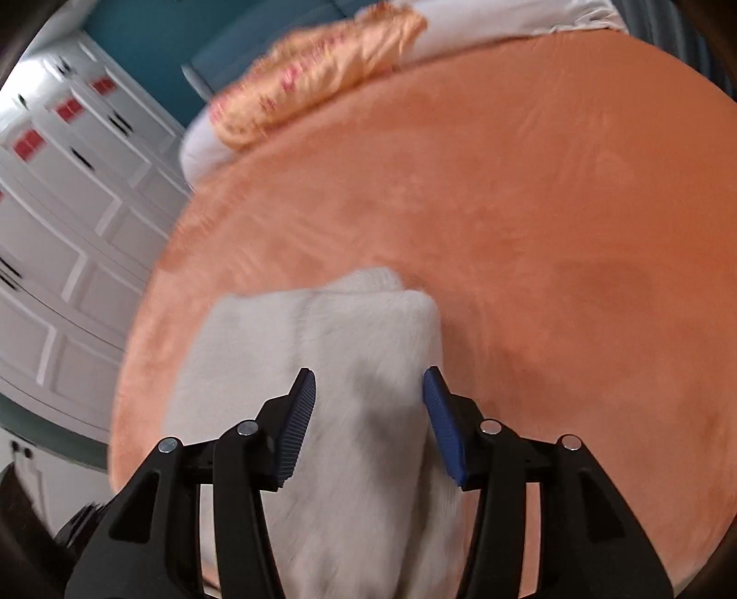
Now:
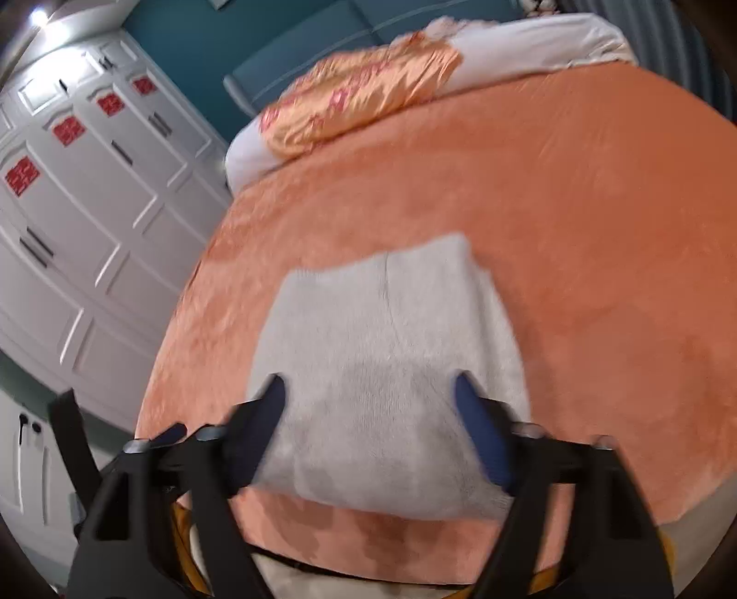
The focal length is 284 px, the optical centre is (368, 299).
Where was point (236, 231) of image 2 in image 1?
[188, 235]
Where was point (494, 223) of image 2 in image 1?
[457, 227]
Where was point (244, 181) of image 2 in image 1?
[199, 175]
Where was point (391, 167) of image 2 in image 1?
[338, 153]
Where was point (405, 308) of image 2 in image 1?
hidden
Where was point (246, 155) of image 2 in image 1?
[199, 149]
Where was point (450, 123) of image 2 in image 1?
[411, 96]
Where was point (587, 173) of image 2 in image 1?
[584, 153]
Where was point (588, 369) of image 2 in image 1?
hidden
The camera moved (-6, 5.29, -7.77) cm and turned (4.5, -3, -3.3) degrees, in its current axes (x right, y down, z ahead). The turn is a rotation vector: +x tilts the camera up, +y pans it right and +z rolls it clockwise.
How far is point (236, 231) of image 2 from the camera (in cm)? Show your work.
In image 1: (188, 235)
Lens distortion: too large to triangulate
Estimated depth: about 79.6 cm
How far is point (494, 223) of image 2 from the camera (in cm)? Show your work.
In image 1: (457, 227)
Lens distortion: too large to triangulate
Estimated depth: about 31.4 cm
